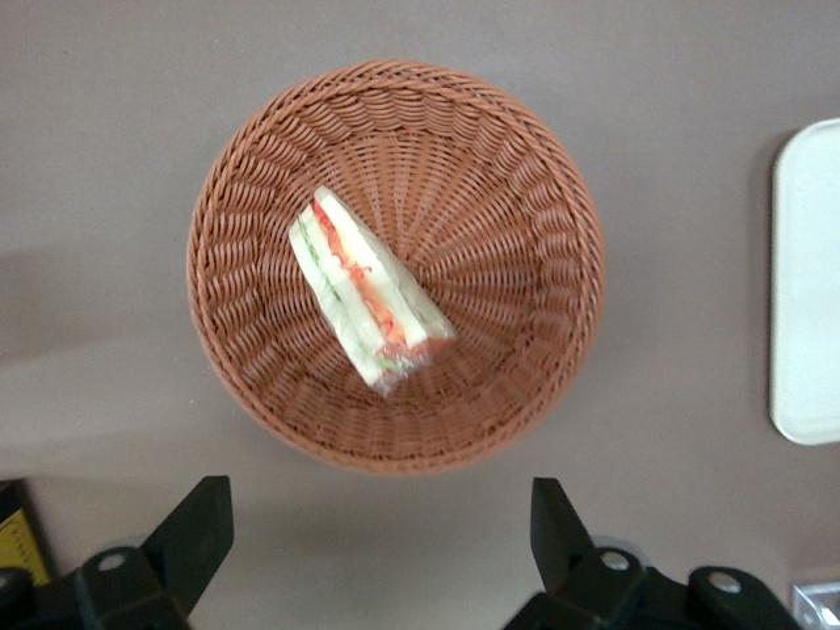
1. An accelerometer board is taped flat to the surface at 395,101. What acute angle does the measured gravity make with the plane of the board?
26 degrees
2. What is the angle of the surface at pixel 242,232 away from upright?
28 degrees
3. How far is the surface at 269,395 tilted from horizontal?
62 degrees
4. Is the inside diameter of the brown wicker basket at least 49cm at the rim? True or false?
false
